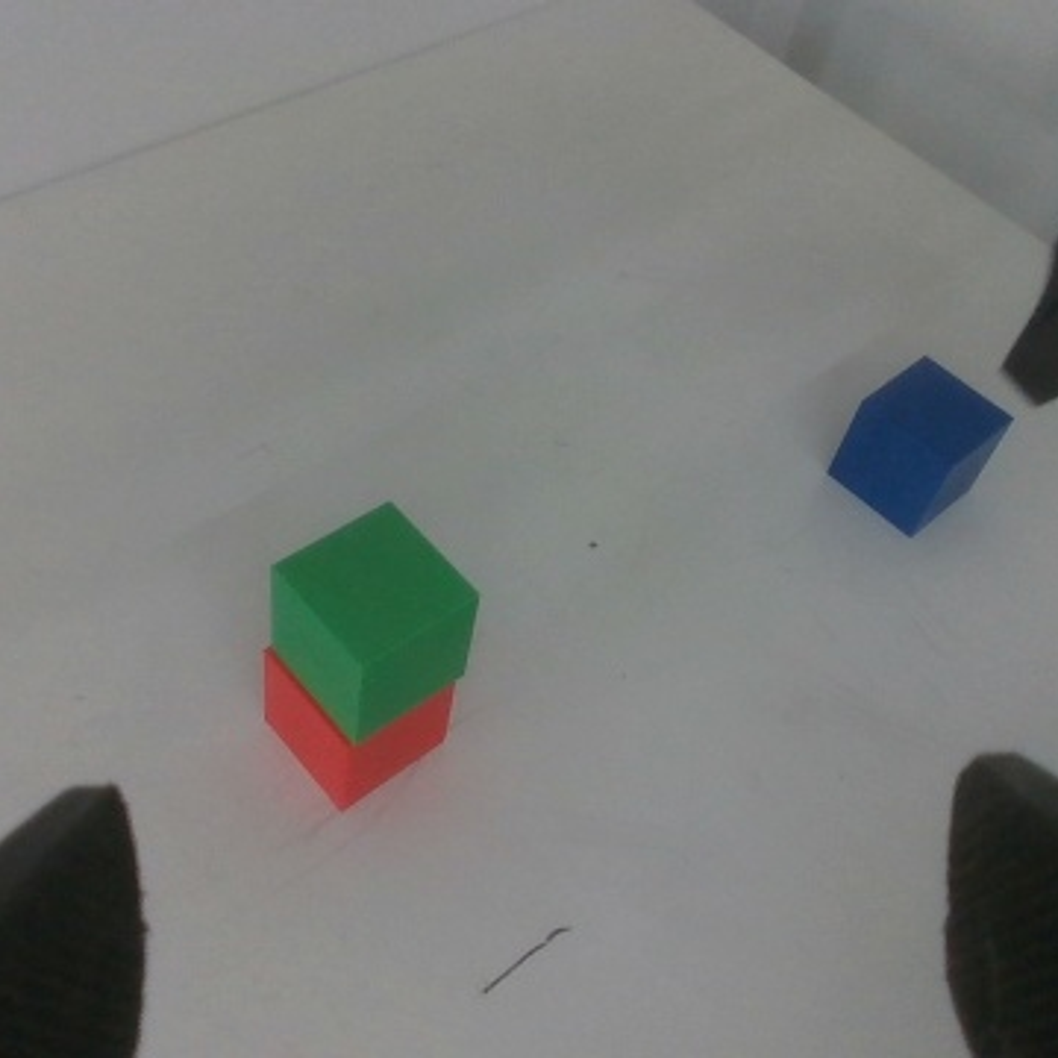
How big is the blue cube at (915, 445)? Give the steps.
Actual size ≈ 6.7 cm
Edge pixels: (870, 508), (960, 384)
Size in the image = sqrt((960 - 870)^2 + (508 - 384)^2) = 153 px
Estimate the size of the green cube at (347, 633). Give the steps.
Actual size ≈ 6.7 cm
Edge pixels: (291, 670), (452, 567)
Size in the image = sqrt((452 - 291)^2 + (670 - 567)^2) = 191 px
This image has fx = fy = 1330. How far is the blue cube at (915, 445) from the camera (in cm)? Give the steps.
Distance = focal length * actual size / size in the image = 1330 * 6.7 / 153 = 58.2 cm
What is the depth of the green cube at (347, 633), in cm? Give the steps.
Distance = focal length * actual size / size in the image = 1330 * 6.7 / 191 = 46.7 cm
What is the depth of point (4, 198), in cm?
68.0
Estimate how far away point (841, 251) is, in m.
0.74
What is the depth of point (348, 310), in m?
0.67
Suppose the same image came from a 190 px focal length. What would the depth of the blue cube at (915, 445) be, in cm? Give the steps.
Distance = focal length * actual size / size in the image = 190 * 6.7 / 153 = 8.3 cm
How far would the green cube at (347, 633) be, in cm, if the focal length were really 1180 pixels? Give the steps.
Distance = focal length * actual size / size in the image = 1180 * 6.7 / 191 = 41.4 cm
